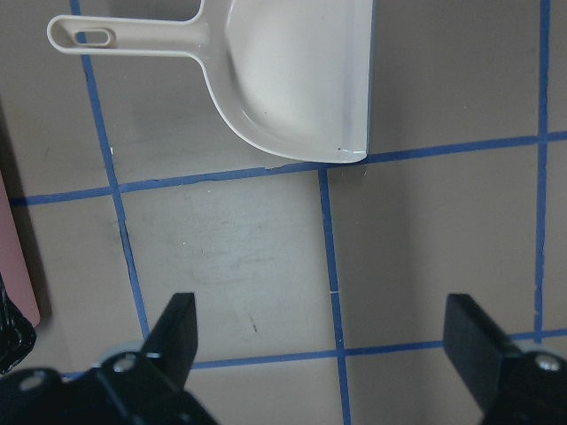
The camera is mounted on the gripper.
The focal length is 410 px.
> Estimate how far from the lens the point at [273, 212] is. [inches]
18.5
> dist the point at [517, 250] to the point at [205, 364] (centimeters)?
39.3
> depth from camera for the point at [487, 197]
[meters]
0.461
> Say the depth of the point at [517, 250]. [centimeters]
47.0
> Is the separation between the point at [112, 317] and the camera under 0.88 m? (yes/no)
Yes.
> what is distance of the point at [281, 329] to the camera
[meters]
0.490
